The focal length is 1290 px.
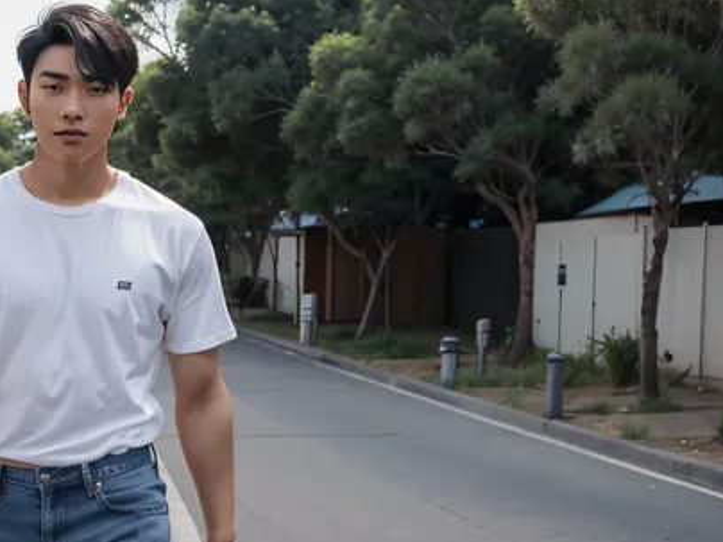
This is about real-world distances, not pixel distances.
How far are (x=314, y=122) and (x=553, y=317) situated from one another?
5.41 metres

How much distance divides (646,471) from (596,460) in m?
0.57

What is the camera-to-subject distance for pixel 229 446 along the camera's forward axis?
2.73 m

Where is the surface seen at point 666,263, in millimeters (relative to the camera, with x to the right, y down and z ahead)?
(4269, -94, 18585)

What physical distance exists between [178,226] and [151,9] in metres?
29.4

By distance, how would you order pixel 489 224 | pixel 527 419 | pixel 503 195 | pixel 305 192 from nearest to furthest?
pixel 527 419
pixel 503 195
pixel 305 192
pixel 489 224

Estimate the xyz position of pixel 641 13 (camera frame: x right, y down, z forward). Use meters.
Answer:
(3.00, -2.77, 14.32)

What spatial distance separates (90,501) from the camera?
2.52m

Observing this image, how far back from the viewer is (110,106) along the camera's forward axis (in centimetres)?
269

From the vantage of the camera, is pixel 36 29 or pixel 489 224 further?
pixel 489 224

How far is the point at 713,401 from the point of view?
15.4 m

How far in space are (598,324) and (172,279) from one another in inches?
729

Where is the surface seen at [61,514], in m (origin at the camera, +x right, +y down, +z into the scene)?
(-0.59, 0.48, 2.51)

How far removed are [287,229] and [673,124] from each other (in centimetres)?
2545

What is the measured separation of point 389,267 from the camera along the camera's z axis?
3193cm

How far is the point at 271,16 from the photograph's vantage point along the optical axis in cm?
2629

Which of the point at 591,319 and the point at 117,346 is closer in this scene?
the point at 117,346

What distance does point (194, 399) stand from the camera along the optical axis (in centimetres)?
273

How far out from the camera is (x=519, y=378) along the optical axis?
17.4m

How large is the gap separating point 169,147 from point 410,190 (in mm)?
6261

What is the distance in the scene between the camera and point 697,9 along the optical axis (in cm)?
1461

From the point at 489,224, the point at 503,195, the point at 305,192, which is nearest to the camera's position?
the point at 503,195
